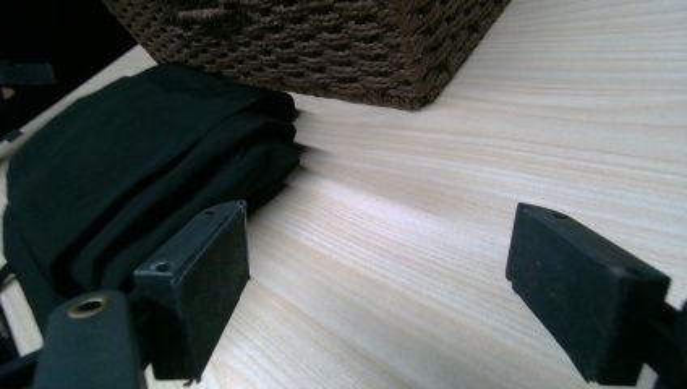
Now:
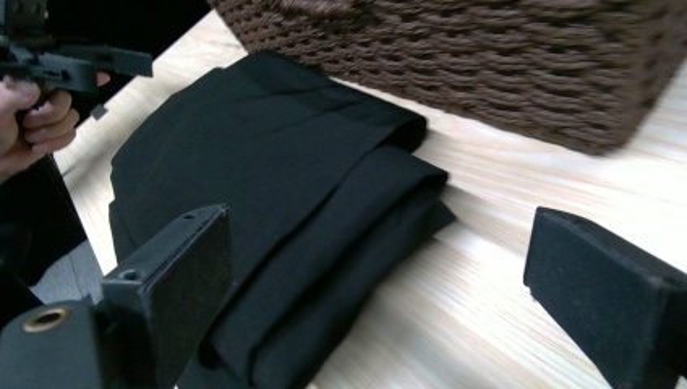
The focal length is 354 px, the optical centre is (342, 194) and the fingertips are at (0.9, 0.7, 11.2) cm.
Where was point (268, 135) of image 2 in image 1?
[155, 118]
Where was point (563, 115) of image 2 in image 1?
[382, 78]
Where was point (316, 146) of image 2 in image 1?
[192, 120]
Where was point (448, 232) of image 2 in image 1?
[300, 179]
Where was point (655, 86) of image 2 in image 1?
[440, 52]
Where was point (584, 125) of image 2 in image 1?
[397, 84]
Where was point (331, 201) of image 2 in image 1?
[191, 153]
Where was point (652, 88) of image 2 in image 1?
[438, 53]
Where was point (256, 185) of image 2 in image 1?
[136, 154]
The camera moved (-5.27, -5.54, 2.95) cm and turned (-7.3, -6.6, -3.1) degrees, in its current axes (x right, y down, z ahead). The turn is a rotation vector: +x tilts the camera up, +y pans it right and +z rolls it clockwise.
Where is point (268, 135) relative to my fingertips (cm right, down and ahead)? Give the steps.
In image 1: (155, 118)
Lens distortion: small
Without the rotation = (155, 118) rotated by (7.3, 6.6, 3.1) degrees = (204, 66)
Parallax in y = 66 - 135 = -69 px
Pixels from centre = 66 - 194 = -128 px
Depth = (focal length * move down - pixels from centre * move ahead) / parallax = (354 * (-5.54) - (-128) * 2.95) / (-69) = (-1961.16 - (-377.6)) / (-69) = -1583.56 / (-69) = 23.0 cm
Right of the camera = (x - centre x) * depth / focal length = (268 - 342) * 23.0 / 354 = -4.8 cm
Down from the camera = (y - centre y) * depth / focal length = (135 - 194) * 23.0 / 354 = -3.8 cm
From the fingertips = (right, down, depth) - fingertips = (-4.8, -3.8, 23.0) - (0.9, 0.7, 11.2) = (-5.7, -4.5, 11.8) cm
Between the fingers? no
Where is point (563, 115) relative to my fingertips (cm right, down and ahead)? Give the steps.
In image 1: (382, 78)
Lens distortion: small
Without the rotation = (382, 78) rotated by (7.3, 6.6, 3.1) degrees = (435, 26)
Parallax in x = 435 - 563 = -128 px
Pixels from centre = 435 - 342 = 93 px
Depth = (focal length * move right - pixels from centre * move ahead) / parallax = (354 * (-5.27) - 93 * 2.95) / (-128) = (-1865.58 - 274.35) / (-128) = -2139.93 / (-128) = 16.7 cm
Right of the camera = (x - centre x) * depth / focal length = (563 - 342) * 16.7 / 354 = 10.4 cm
Down from the camera = (y - centre y) * depth / focal length = (115 - 194) * 16.7 / 354 = -3.7 cm
From the fingertips = (right, down, depth) - fingertips = (10.4, -3.7, 16.7) - (0.9, 0.7, 11.2) = (9.5, -4.4, 5.5) cm
Between the fingers? no
